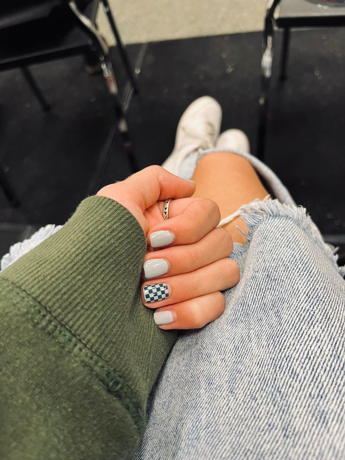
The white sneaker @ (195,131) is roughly 9 centimetres across.
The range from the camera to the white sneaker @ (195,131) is 93 centimetres.
